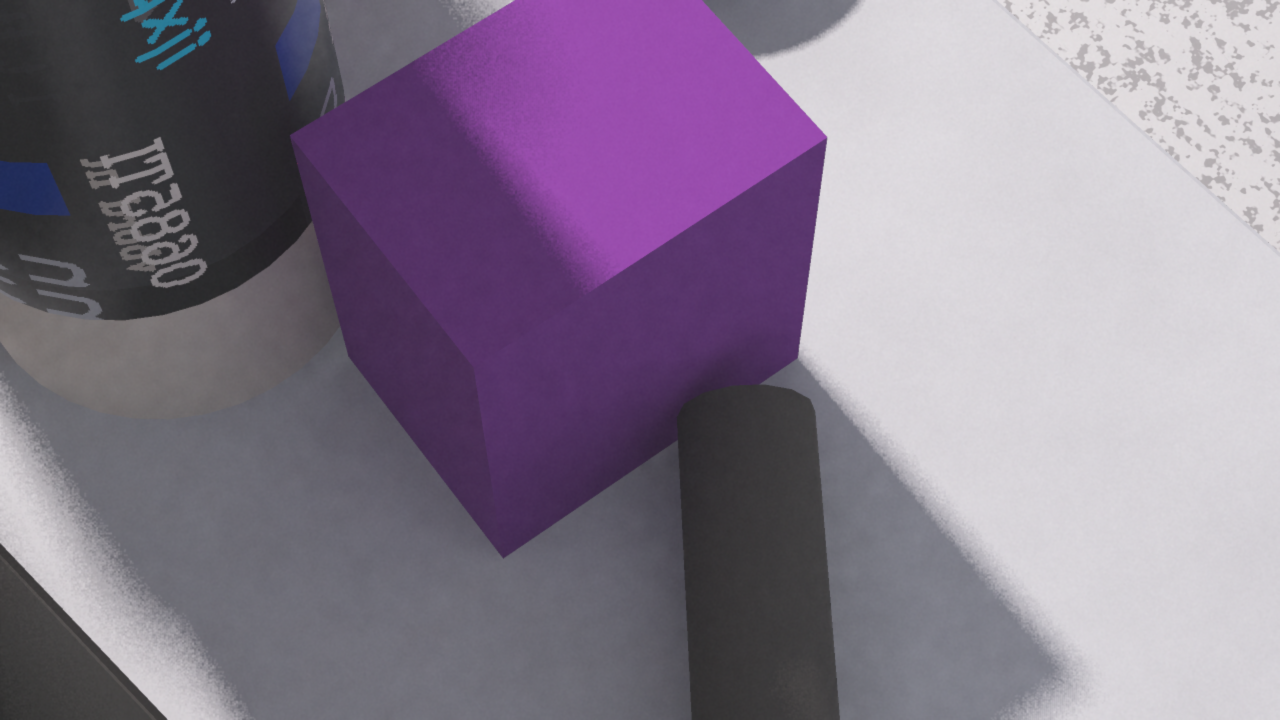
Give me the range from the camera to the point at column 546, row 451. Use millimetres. 379 mm.
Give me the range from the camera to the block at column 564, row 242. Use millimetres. 345 mm.
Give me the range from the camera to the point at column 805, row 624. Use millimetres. 375 mm.
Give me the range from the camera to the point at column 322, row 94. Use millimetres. 375 mm.
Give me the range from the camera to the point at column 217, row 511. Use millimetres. 410 mm.
